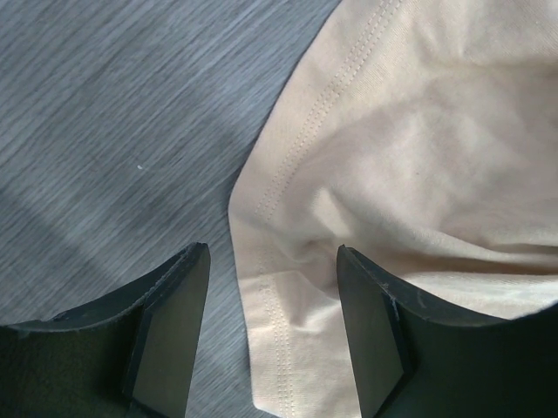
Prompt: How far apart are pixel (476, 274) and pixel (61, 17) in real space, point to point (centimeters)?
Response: approx. 21.6 cm

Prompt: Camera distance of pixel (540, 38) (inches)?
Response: approx. 5.8 in

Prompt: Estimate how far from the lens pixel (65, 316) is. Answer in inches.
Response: approx. 2.9 in

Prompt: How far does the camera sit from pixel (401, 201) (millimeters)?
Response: approx. 167 mm

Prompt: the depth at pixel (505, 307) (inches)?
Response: approx. 7.0 in

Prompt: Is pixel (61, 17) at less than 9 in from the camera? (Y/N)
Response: Y

